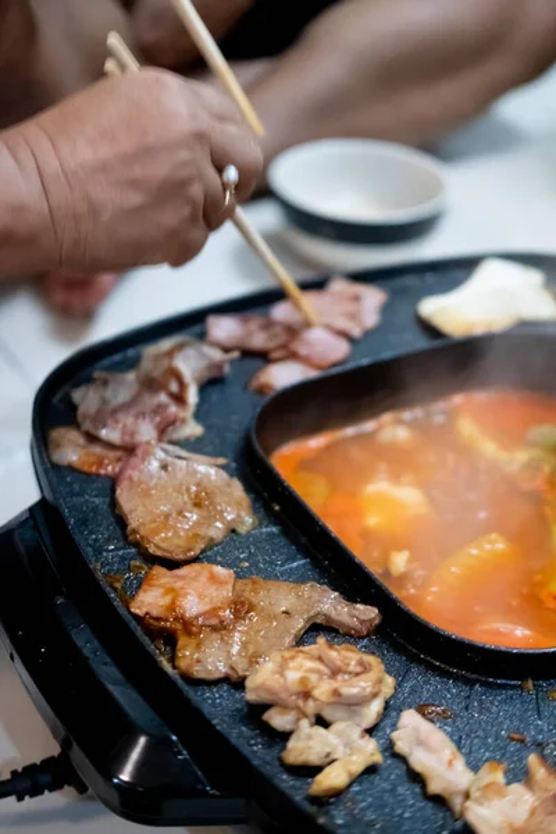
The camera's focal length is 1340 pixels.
I'm curious how wide the white ceramic bowl is. Report lengths in mm. No need to be exact.
Answer:
About 110 mm
Depth of the white ceramic bowl from the viewer (mm)? No need to be exact.
Answer:
About 902 mm
How long is the pork belly slice seen at (239, 617), measured along its longest visible side (mm)? No need to be exact.
Answer:
About 101 mm
Which of these is closer to the viewer: the pork belly slice seen at (239, 617) or the wooden chopstick seen at (238, 216)?
Answer:
The pork belly slice
